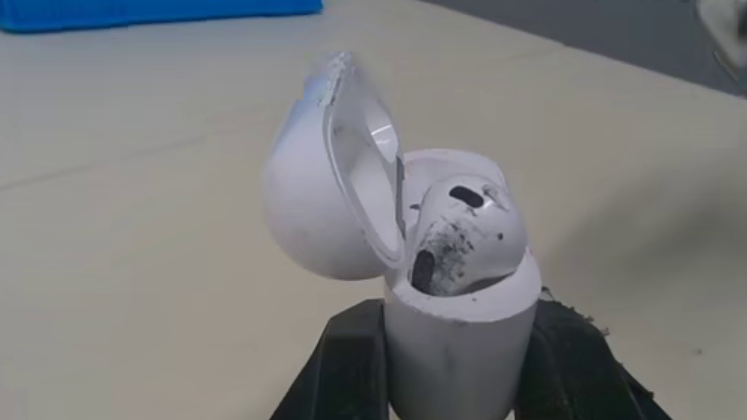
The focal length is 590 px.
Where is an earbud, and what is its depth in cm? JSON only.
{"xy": [468, 242], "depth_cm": 7.1}
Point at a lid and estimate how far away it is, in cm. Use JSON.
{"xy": [334, 166], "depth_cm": 6.7}
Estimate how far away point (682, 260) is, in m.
0.289
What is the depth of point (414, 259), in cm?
7.3
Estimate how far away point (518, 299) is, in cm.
7.3
